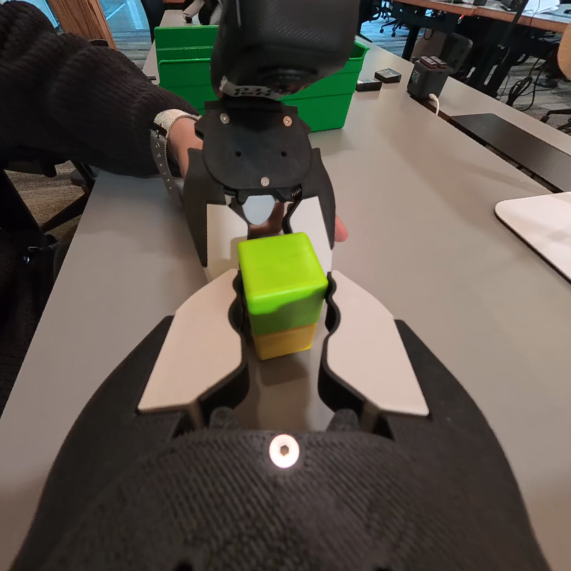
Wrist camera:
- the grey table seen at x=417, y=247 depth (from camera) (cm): 25.3
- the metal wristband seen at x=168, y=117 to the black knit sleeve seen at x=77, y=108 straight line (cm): 9.7
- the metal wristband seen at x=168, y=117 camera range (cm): 21.7
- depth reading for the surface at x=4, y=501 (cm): 13.1
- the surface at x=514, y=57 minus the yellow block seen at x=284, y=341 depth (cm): 144.5
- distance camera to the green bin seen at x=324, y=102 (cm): 37.0
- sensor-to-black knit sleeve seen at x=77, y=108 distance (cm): 23.1
